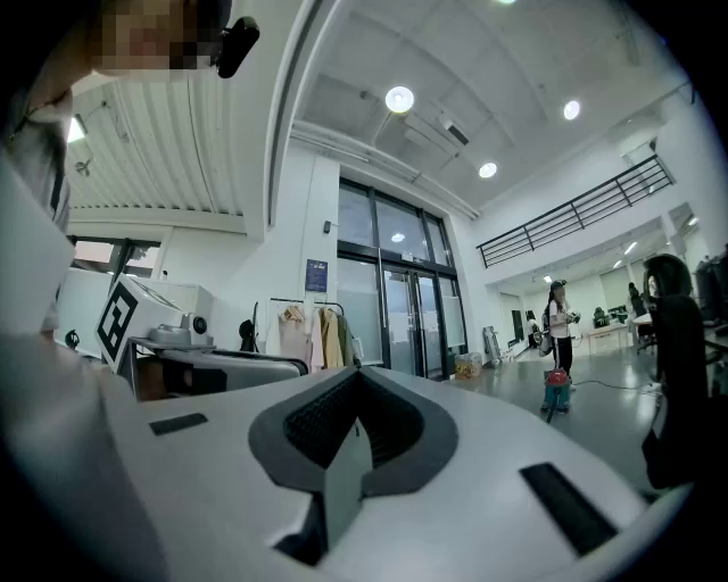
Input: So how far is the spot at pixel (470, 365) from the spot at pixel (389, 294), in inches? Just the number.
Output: 95.8
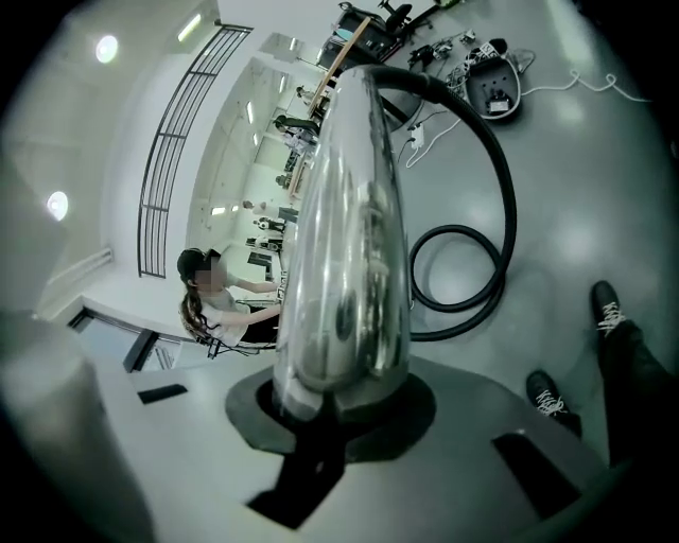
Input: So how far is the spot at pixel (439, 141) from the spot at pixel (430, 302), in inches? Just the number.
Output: 39.6
